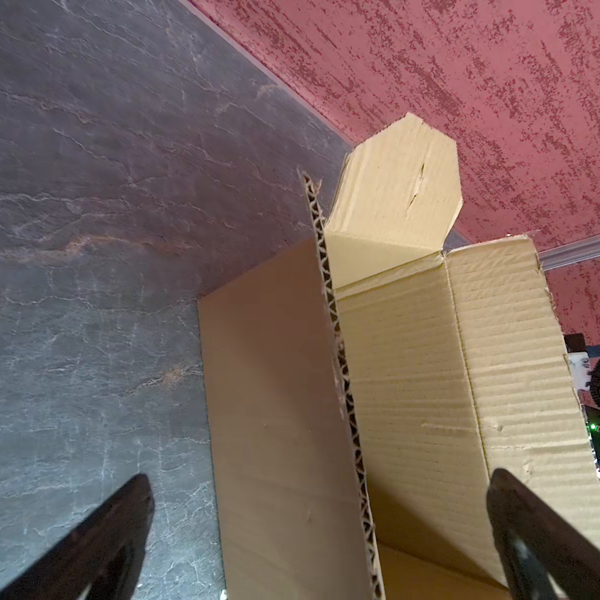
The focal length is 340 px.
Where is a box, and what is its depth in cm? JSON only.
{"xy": [389, 373], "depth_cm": 29.3}
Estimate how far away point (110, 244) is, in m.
0.258
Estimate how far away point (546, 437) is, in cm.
22.9
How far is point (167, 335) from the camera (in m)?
0.272
